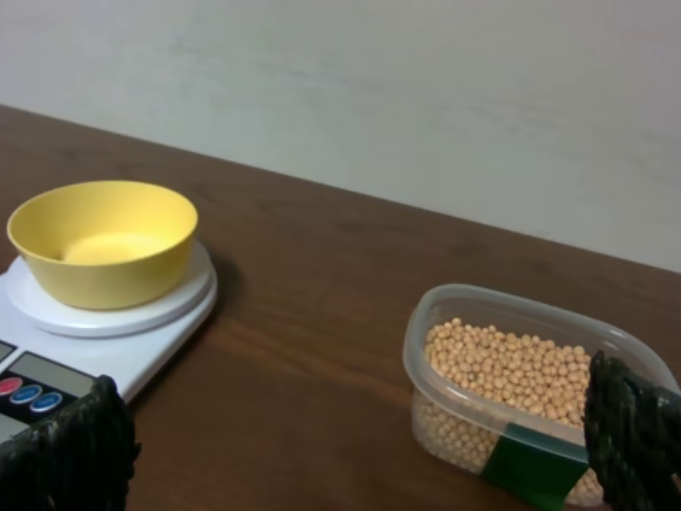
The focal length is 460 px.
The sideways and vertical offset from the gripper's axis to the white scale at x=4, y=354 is 21.2 centimetres to the left and 10.4 centimetres down.
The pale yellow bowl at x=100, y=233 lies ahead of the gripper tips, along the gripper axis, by 26.3 centimetres.
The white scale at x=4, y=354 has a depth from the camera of 28.4 centimetres.
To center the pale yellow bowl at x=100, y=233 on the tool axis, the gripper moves 19.4 centimetres to the left and 6.5 centimetres down.
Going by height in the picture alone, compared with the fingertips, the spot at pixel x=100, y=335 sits higher.
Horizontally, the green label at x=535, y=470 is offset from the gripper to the right.
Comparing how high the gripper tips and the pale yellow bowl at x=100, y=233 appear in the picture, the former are lower.
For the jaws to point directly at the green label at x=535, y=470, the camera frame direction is down.
